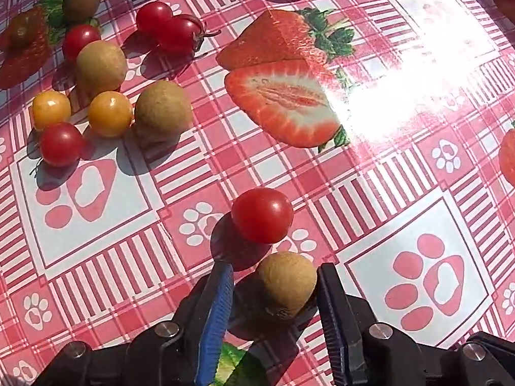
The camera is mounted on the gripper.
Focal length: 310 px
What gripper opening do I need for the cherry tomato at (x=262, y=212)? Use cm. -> 2.4 centimetres wide.
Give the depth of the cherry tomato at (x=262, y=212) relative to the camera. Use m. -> It's roughly 0.118 metres from the lens.
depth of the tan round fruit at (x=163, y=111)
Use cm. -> It's roughly 12.2 centimetres from the lens.
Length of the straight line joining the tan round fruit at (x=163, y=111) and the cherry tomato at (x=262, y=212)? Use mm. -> Roughly 59 millimetres.
